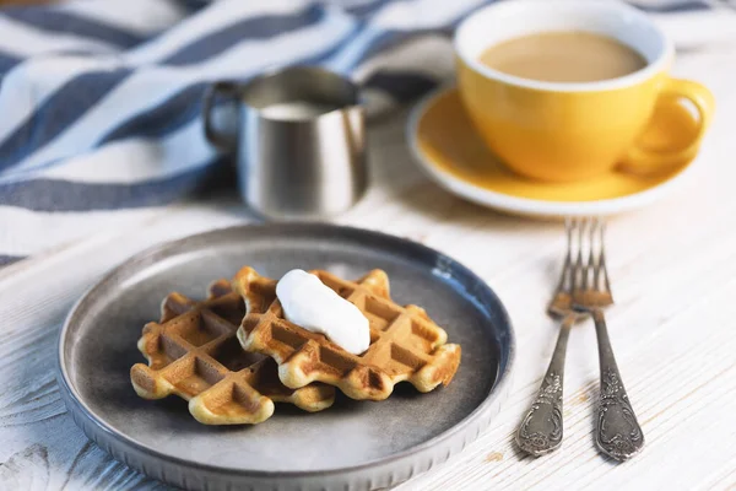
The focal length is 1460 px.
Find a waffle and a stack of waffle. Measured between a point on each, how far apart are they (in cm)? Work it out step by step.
Waffle: pixel (336, 365), depth ≈ 62.5 cm
Stack of waffle: pixel (282, 352), depth ≈ 62.3 cm
Difference across the image ≈ 2.4 cm
Depth difference = 62.5 - 62.3 = 0.2 cm
Distance = √(difference across the image² + depth difference²) = √(2.4² + 0.2²) = 2.4 cm
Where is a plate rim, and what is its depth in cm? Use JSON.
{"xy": [255, 473], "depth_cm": 57.6}
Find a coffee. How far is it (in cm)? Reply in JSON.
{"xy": [563, 57], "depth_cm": 81.3}
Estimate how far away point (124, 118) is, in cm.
83.0
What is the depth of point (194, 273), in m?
0.733
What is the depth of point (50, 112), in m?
0.828
